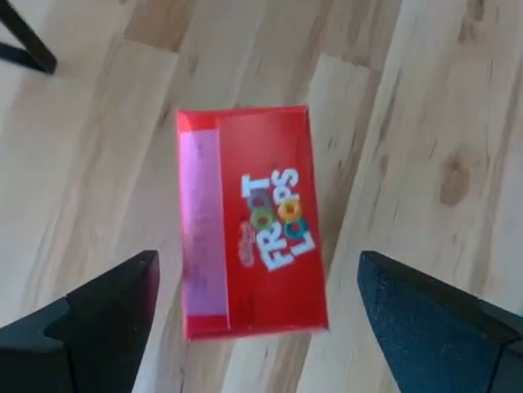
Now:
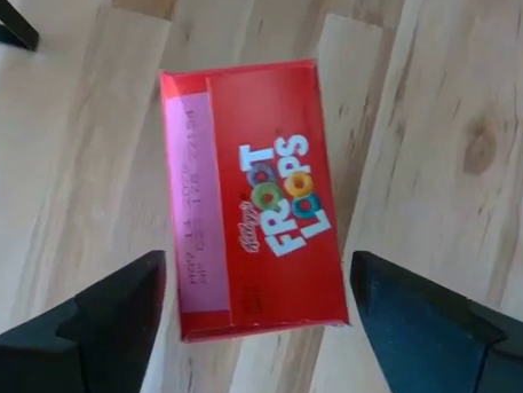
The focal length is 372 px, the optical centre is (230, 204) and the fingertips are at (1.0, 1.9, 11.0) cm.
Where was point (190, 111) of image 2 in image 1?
[201, 145]
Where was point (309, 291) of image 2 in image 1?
[296, 301]
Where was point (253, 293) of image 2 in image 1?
[247, 300]
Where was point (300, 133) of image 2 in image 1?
[292, 167]
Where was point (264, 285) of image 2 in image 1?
[258, 295]
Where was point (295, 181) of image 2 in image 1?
[287, 207]
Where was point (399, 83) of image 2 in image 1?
[384, 121]
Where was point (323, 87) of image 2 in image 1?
[312, 128]
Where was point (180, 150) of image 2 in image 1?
[191, 177]
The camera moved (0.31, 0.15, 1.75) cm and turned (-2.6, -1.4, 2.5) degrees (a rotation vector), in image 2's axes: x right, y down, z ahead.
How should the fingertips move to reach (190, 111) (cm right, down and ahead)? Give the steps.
Same point in image 1: (201, 145)
Lens distortion: small
Corrected for the turn = (201, 145) rotated by (2.6, 1.4, -2.5) degrees = (207, 129)
Parallax in y = 129 - 111 = 18 px
Pixels from centre = 129 - 204 = -75 px
Depth = (focal length × move down - pixels from centre × move ahead) / parallax = (372 × 0.15 - (-75) × 1.75) / 18 = (55.8 - (-131.25)) / 18 = 187.05 / 18 = 10.4 cm
Right of the camera = (x - centre x) × depth / focal length = (190 - 230) × 10.4 / 372 = -1.1 cm
Down from the camera = (y - centre y) × depth / focal length = (111 - 204) × 10.4 / 372 = -2.6 cm
From the fingertips = (right, down, depth) - fingertips = (-1.1, -2.6, 10.4) - (1.0, 1.9, 11.0) = (-2.1, -4.5, -0.6) cm
Would closing now pinch that exact spot? no
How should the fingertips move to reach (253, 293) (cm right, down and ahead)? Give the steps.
Same point in image 1: (247, 300)
Lens distortion: small, but the point shifts too little to triangulate reliably
Estimated depth ≈ 9.2 cm
Right of the camera = (x - centre x) × depth / focal length = (253 - 230) × 9.2 / 372 = 0.6 cm
Down from the camera = (y - centre y) × depth / focal length = (293 - 204) × 9.2 / 372 = 2.2 cm
From the fingertips = (right, down, depth) - fingertips = (0.6, 2.2, 9.2) - (1.0, 1.9, 11.0) = (-0.4, 0.3, -1.8) cm
Would closing now pinch that exact spot? yes
